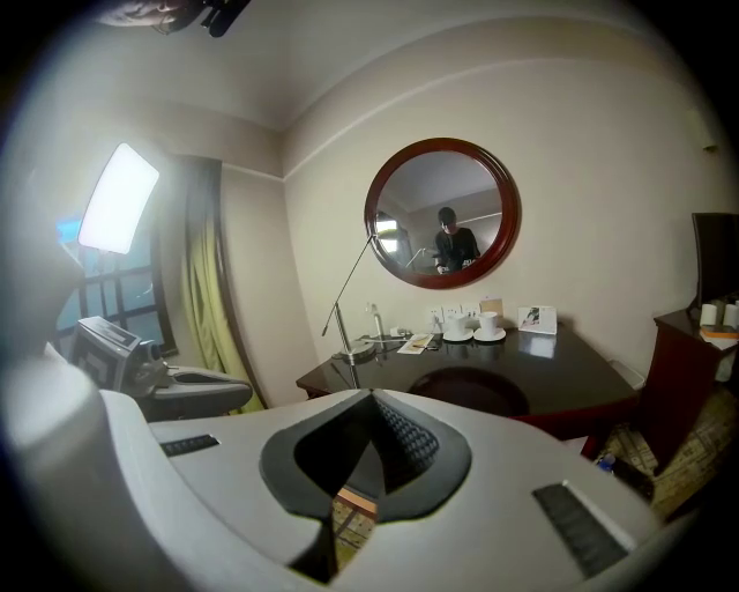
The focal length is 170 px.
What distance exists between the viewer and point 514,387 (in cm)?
35.9

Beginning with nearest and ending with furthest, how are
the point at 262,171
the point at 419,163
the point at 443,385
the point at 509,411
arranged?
the point at 509,411 < the point at 443,385 < the point at 419,163 < the point at 262,171

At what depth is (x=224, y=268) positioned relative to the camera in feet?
3.033

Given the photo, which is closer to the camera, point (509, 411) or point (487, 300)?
point (509, 411)

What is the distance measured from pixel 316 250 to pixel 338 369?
0.889 m

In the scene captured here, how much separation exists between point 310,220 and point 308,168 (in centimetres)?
44.5

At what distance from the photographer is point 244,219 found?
105.7cm

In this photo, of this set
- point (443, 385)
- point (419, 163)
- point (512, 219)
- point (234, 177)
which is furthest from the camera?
point (234, 177)

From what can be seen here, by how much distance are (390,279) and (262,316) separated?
3.033 ft

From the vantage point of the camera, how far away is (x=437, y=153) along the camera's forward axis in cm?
69.7

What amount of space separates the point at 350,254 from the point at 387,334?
562mm

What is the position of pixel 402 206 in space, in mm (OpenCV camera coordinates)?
(188, -522, 863)

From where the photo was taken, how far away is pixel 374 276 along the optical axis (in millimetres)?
1041

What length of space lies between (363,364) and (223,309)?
3.050 ft

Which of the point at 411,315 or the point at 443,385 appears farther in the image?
the point at 411,315

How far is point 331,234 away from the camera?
3.768 ft

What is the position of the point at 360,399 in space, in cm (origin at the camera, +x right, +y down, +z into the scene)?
(-0.4, 5.8, 9.7)

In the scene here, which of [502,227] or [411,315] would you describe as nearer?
[502,227]

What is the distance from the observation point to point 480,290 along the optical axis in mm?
746

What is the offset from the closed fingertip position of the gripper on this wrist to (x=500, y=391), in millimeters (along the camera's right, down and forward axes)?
(362, 183, 263)

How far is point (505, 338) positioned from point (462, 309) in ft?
0.814

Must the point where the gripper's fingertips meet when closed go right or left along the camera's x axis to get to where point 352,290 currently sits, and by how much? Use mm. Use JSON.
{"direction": "left", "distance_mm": 92}

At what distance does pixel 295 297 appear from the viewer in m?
1.371

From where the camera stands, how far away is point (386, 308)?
1.043m

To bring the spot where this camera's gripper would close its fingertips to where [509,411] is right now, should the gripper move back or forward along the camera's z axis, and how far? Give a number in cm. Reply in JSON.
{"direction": "forward", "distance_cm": 19.2}

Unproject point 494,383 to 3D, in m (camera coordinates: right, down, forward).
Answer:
(0.364, 0.230, 0.407)

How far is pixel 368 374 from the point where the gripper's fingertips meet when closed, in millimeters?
596
